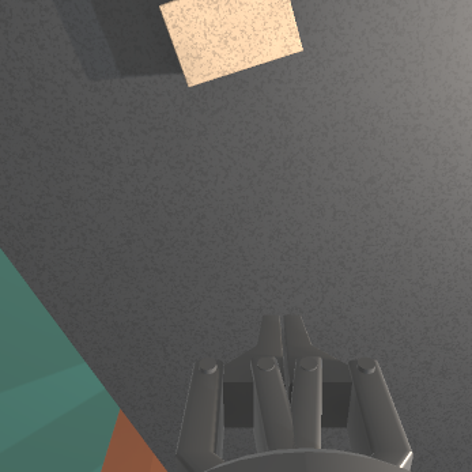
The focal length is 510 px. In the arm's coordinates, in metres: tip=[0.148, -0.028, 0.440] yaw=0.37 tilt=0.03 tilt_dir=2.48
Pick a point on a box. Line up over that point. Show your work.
Box: at (233, 25)
Spot straight below the gripper: (264, 89)
Error right in the image ≈ -0.025 m
Error up in the image ≈ 0.062 m
Image right, in the arm's axes = (cos(yaw), sin(yaw)) = (cos(0.37), sin(0.37)) = (0.932, 0.362)
Image up, in the arm's axes = (-sin(yaw), cos(yaw)) = (-0.362, 0.932)
Move = error right × image right + error up × image up = -0.025 × (0.932, 0.362) + 0.062 × (-0.362, 0.932) = (-0.046, 0.049) m
Goal = tip + move = (0.148, -0.028) + (-0.046, 0.049) = (0.102, 0.021) m
Length of the move = √((-0.046)² + 0.049²) = 0.067 m
Lined up before the move (within 0.02 m)? 0.067 ≥ 0.02, so no
